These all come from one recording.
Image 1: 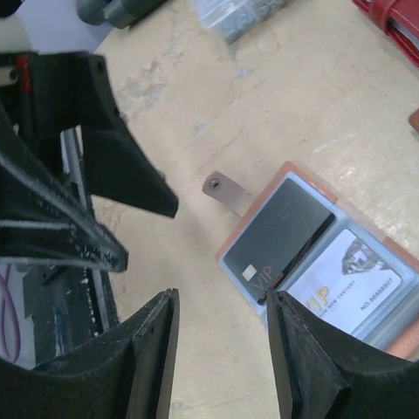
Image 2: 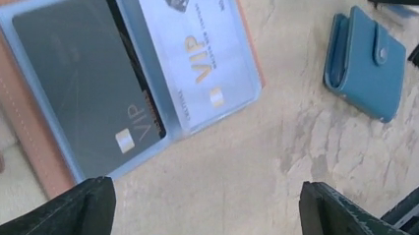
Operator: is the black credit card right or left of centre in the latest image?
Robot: left
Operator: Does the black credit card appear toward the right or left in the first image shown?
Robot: right
